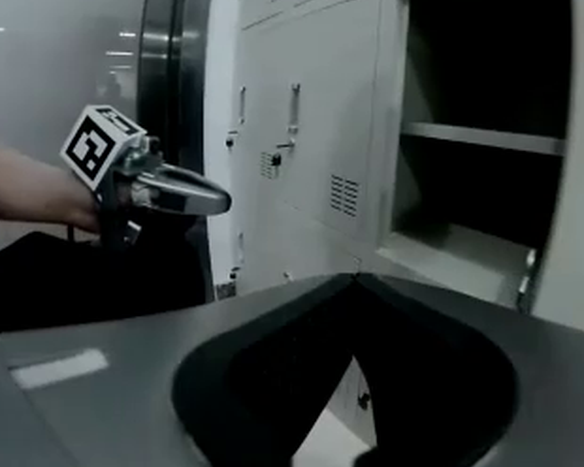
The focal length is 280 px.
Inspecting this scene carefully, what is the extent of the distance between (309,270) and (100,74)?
0.792 metres

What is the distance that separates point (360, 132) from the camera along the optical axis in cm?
42.4

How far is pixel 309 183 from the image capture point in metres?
0.572

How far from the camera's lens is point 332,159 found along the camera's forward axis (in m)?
0.498

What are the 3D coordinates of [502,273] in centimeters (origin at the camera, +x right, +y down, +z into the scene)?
(29.9, 7.8, 35.7)

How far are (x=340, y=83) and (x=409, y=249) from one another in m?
0.310

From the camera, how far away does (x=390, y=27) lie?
32.1 centimetres

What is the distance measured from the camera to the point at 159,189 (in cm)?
31.6

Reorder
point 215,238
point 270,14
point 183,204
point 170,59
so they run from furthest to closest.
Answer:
1. point 215,238
2. point 170,59
3. point 270,14
4. point 183,204

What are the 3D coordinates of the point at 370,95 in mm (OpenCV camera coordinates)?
(116, -210, 388)

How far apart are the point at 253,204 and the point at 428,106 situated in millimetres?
546

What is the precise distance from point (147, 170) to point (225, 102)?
1.965ft

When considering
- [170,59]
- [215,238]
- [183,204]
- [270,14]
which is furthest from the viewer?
[215,238]

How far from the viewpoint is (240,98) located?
77.4 cm

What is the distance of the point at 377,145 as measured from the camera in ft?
1.319

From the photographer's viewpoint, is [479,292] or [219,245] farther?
[219,245]

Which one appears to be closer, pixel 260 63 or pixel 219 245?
pixel 260 63

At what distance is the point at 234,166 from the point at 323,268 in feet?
1.522

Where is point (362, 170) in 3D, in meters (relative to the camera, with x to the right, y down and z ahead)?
(0.112, -0.099, 0.442)

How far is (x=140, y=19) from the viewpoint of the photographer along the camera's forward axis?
2.185ft

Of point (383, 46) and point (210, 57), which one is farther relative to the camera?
point (210, 57)

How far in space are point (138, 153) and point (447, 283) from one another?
1.383ft

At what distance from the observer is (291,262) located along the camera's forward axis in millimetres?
705
